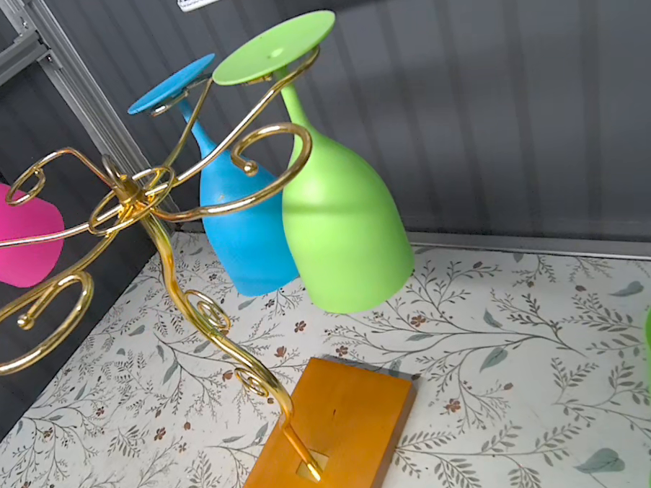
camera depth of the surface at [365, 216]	31.7cm
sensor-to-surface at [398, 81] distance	54.9cm
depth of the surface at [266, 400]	54.6cm
